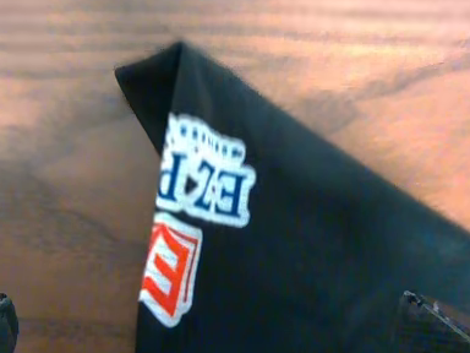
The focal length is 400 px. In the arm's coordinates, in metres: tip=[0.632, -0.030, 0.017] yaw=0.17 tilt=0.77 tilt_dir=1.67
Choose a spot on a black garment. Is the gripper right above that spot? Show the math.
Black garment: pixel (302, 278)
Where the gripper would land: (198, 312)
Gap right in the picture ~ 0.031 m
Gap up in the picture ~ 0.010 m
Picture right, in the arm's axes = (cos(yaw), sin(yaw)) = (cos(0.17), sin(0.17)) = (0.986, 0.169)
Picture up, in the arm's axes = (-sin(yaw), cos(yaw)) = (-0.169, 0.986)
Move = gap right * picture right + gap up * picture up = 0.031 * (0.986, 0.169) + 0.010 * (-0.169, 0.986) = (0.029, 0.015) m
New position = tip + move = (0.632, -0.030) + (0.029, 0.015) = (0.661, -0.015) m
Distance to move = sqrt(0.029**2 + 0.015**2) = 0.033 m
Lined up (within 0.02 m)? 0.033 >= 0.02, so no
